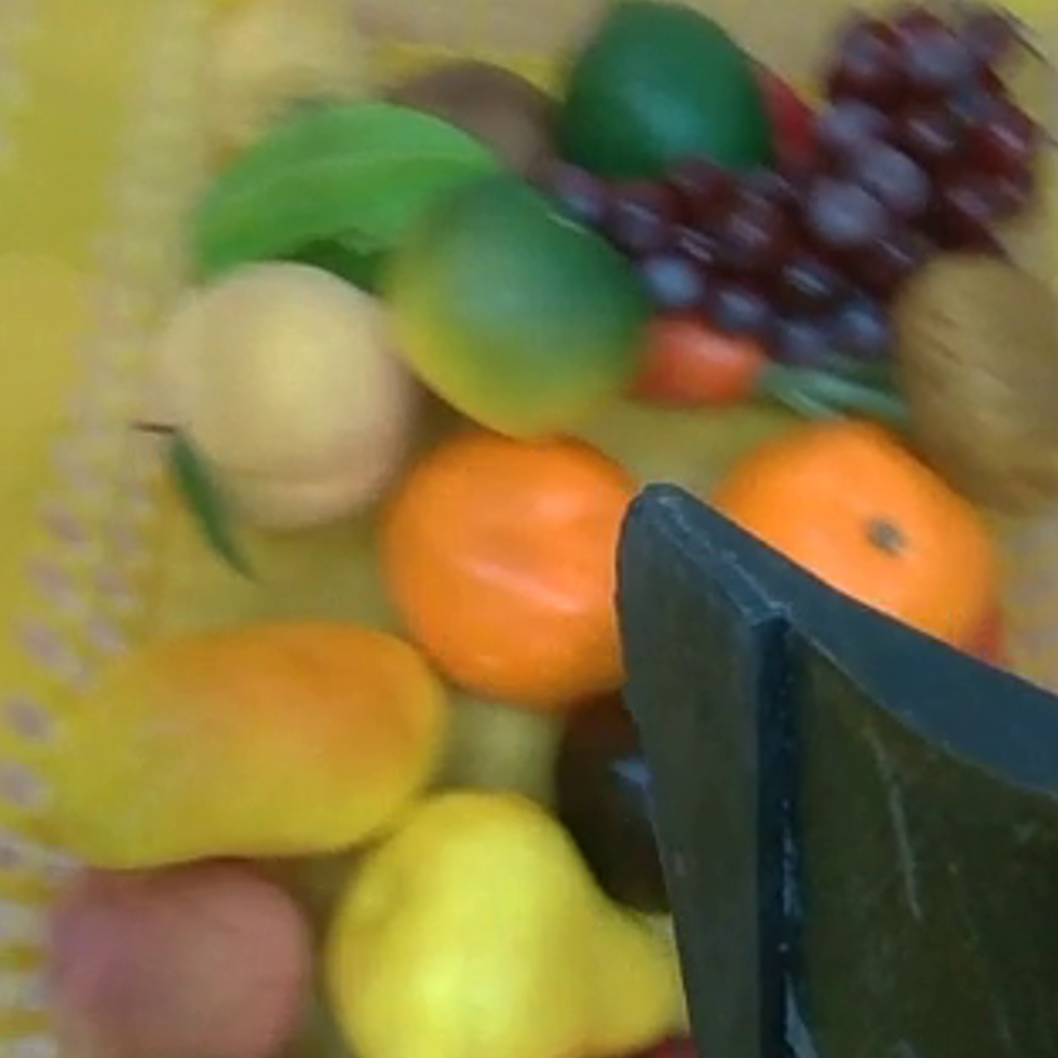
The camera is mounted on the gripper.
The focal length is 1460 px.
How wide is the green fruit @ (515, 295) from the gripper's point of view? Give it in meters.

0.070

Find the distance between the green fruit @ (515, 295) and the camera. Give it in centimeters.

37.0

